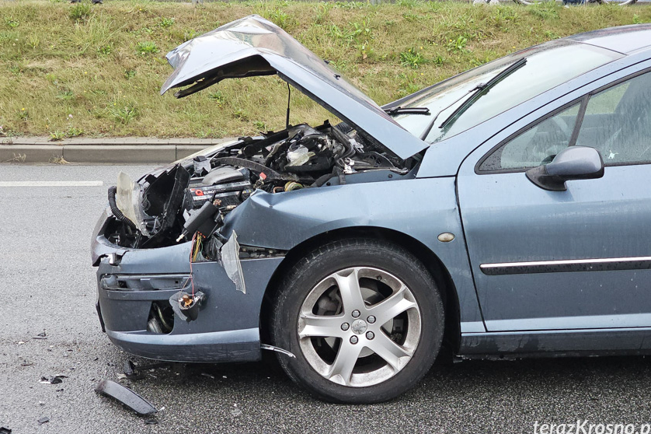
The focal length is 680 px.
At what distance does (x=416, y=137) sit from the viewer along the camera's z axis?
10.4ft

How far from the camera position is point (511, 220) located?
2.86 m

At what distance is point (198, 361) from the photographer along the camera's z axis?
304 cm

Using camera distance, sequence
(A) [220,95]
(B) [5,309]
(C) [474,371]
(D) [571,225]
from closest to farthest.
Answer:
(D) [571,225] → (C) [474,371] → (B) [5,309] → (A) [220,95]

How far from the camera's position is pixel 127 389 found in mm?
3131

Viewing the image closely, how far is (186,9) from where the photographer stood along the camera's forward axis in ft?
37.7

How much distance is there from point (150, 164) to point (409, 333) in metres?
6.21

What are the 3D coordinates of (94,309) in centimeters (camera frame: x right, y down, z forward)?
(-141, 56, 417)

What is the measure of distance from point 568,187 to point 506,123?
385mm

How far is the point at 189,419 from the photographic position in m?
2.97

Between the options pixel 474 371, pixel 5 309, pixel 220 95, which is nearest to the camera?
pixel 474 371

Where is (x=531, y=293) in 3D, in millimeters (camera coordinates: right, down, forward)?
(883, 328, 2920)

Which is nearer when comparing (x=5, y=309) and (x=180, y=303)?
(x=180, y=303)

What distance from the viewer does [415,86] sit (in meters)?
10.1

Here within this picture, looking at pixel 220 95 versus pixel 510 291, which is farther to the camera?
pixel 220 95

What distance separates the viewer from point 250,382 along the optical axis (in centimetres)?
328

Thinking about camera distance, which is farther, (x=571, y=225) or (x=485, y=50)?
(x=485, y=50)

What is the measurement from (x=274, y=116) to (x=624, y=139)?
688cm

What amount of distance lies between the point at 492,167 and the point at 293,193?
0.86 m

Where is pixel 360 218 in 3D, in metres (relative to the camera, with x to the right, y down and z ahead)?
(0.14, 0.00, 2.86)

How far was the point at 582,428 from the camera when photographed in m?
2.86

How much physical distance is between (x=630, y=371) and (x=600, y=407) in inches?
17.4

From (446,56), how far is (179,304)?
8.64 meters
